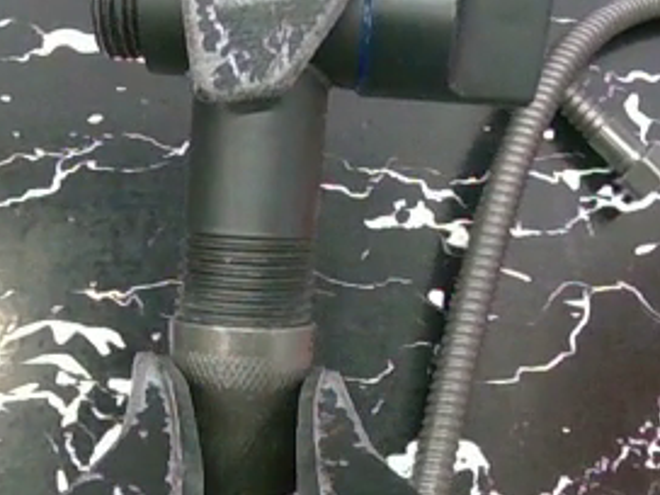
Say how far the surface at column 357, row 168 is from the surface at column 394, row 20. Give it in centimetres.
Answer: 21.6 cm
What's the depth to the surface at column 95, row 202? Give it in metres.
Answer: 0.307 m
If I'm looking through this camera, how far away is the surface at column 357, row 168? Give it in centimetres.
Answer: 34.6 cm
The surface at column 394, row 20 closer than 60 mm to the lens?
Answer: No
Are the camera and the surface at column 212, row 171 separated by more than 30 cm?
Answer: No
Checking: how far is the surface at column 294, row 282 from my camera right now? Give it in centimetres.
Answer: 13.7 cm
